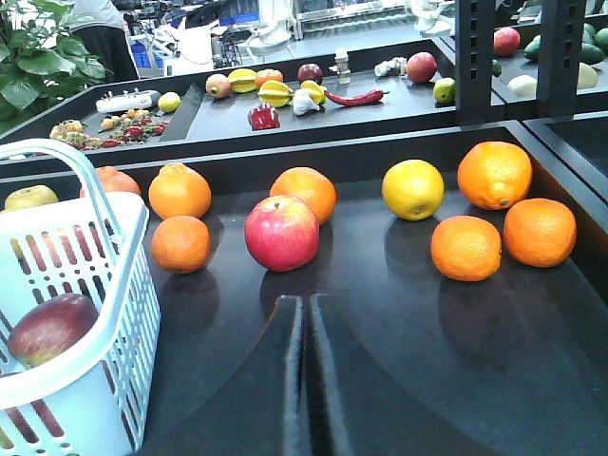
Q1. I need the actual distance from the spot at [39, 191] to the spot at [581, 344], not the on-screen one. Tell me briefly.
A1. Best guess: 0.828 m.

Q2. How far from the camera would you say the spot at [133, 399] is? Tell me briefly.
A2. 0.392 m.

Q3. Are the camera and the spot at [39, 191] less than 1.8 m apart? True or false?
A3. true

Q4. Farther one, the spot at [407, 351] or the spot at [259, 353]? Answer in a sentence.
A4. The farther one is the spot at [407, 351].

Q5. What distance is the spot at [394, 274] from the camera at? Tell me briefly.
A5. Somewhere near 0.566 m.

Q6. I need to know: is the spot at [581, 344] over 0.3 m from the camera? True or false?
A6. true

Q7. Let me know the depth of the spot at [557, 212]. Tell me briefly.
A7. Depth: 0.508 m.

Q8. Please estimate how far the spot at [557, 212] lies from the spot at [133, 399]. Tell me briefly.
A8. Around 0.453 m, point to point.

